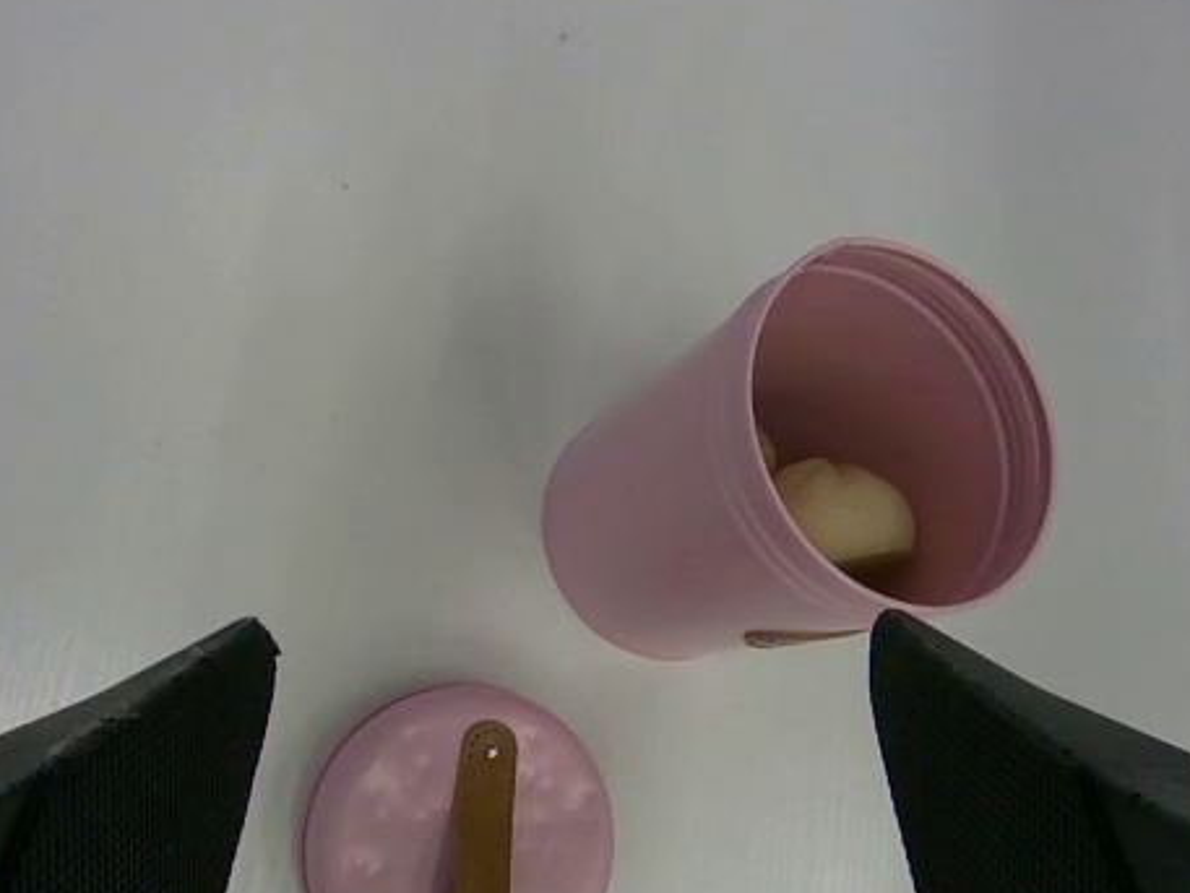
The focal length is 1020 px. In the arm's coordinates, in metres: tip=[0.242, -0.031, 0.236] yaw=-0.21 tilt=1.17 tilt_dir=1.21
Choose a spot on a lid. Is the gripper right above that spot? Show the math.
Lid: at (459, 844)
Where the gripper would land: (351, 723)
Gap right in the image ~ 0.034 m
Gap up in the image ~ -0.040 m
Image right, in the arm's axes = (cos(yaw), sin(yaw)) = (cos(-0.21), sin(-0.21)) = (0.978, -0.208)
Image up, in the arm's axes = (-sin(yaw), cos(yaw)) = (0.208, 0.978)
Move = gap right * image right + gap up * image up = 0.034 * (0.978, -0.208) + (-0.040) * (0.208, 0.978) = (0.025, -0.046) m
New position = tip + move = (0.242, -0.031) + (0.025, -0.046) = (0.267, -0.077) m
Length of the move = sqrt(0.025**2 + (-0.046)**2) = 0.052 m
Lined up (within 0.02 m)? 0.052 >= 0.02, so no
